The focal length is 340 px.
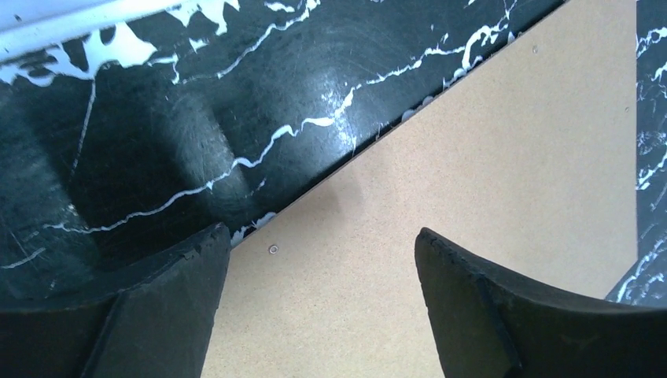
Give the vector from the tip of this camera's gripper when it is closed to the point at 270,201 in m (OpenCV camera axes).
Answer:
(-0.024, -0.013, 0.008)

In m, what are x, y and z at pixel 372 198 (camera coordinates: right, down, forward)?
(0.024, 0.003, 0.183)

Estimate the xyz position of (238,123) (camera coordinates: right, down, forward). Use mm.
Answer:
(-37, -29, 142)

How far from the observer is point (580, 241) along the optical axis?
304 mm

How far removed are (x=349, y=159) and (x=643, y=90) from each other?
296 millimetres

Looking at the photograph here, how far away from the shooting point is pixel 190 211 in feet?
0.46

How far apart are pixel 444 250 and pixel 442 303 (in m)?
0.02

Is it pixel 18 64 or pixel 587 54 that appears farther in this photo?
pixel 587 54

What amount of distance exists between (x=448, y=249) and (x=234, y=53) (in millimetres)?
109

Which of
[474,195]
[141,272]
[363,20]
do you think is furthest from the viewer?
[474,195]

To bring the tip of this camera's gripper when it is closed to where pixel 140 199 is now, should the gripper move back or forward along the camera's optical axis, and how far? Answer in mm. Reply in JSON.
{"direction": "back", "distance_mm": 18}

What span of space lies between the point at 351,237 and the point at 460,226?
0.08 metres

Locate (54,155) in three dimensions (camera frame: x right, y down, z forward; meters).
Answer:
(-0.094, -0.013, 0.116)

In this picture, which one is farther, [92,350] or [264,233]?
[264,233]

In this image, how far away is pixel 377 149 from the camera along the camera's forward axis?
177 millimetres

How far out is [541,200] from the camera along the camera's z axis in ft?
0.85

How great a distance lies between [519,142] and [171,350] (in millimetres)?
233

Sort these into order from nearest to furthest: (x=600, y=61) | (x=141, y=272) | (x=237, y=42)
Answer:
(x=141, y=272) < (x=237, y=42) < (x=600, y=61)

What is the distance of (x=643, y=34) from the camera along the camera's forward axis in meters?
0.27

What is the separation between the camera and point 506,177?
23.1 centimetres

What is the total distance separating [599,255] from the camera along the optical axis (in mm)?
329

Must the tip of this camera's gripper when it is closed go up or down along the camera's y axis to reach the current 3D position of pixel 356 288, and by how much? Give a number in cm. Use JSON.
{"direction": "down", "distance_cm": 3.7}

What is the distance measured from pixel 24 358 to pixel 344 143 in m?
0.14

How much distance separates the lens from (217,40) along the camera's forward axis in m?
0.13

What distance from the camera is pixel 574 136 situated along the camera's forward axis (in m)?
0.26

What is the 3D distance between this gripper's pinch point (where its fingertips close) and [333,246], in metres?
0.03
